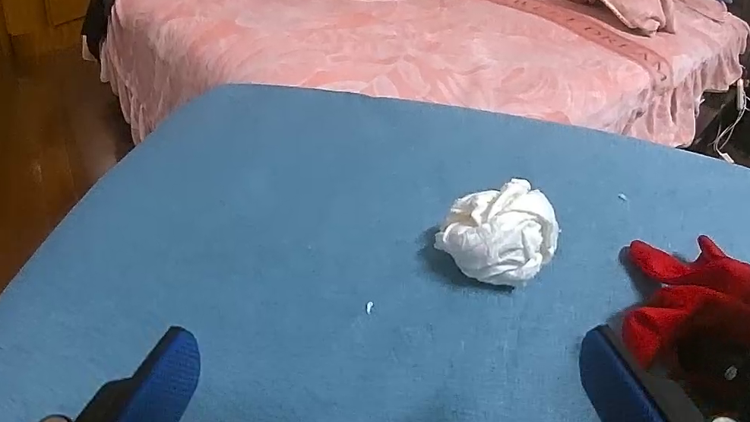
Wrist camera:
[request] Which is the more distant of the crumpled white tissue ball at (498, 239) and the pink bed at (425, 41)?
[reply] It would be the pink bed.
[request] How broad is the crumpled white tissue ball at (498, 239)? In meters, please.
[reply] Around 0.051 meters, I'd say.
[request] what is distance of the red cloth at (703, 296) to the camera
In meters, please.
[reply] It's roughly 0.177 meters from the lens.
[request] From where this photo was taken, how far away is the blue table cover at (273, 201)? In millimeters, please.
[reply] 270 millimeters or so.
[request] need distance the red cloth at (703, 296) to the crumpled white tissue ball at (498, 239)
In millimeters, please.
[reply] My estimate is 103 millimeters.
